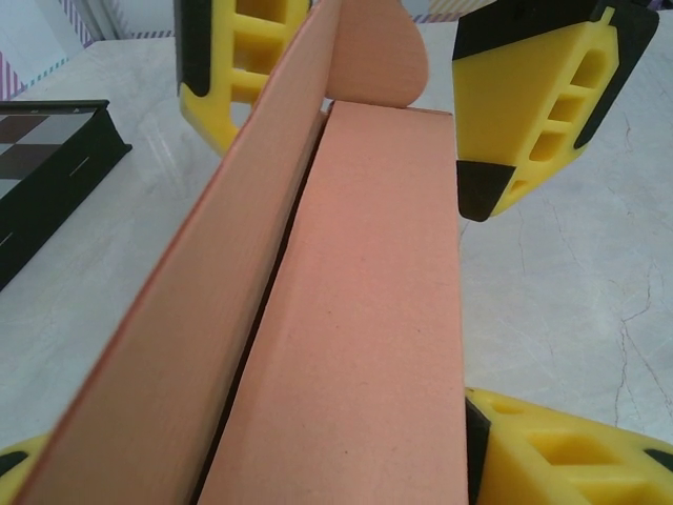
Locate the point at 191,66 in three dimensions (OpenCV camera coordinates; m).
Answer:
(-0.028, -0.038, 0.084)

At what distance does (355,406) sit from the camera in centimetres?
6.8

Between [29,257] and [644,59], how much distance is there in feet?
1.64

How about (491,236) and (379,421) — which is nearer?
(379,421)

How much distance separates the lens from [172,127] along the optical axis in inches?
14.31

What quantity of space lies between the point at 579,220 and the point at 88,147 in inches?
13.03

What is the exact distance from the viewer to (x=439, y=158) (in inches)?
4.52

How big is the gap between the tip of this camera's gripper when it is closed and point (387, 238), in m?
0.04

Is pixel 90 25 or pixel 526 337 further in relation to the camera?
pixel 90 25

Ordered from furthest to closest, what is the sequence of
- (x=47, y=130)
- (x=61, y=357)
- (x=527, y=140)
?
(x=47, y=130) → (x=61, y=357) → (x=527, y=140)

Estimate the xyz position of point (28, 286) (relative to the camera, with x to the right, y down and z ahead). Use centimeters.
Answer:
(-18.1, 2.0, 24.5)

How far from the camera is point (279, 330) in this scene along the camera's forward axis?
0.08 metres

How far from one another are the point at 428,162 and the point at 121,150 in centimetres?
30.2

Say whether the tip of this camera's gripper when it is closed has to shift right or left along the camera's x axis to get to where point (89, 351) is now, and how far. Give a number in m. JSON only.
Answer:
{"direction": "left", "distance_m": 0.123}

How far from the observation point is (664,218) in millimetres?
226

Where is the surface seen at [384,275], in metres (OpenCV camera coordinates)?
(0.011, 0.004, 0.087)

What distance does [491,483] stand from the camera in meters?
0.07

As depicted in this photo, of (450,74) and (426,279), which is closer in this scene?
(426,279)

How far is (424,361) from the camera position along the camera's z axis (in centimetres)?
7.4

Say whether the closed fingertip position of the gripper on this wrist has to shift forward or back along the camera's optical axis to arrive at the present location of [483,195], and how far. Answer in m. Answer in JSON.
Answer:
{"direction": "forward", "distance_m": 0.046}

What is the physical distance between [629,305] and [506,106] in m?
0.12

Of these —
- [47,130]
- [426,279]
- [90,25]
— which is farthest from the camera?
[90,25]

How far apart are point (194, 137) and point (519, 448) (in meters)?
0.34

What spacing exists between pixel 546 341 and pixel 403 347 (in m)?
0.14

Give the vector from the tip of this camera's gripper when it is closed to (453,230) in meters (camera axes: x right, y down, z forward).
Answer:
(0.028, -0.041, 0.004)

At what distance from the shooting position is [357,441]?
0.209 feet

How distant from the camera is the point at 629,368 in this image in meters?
0.17
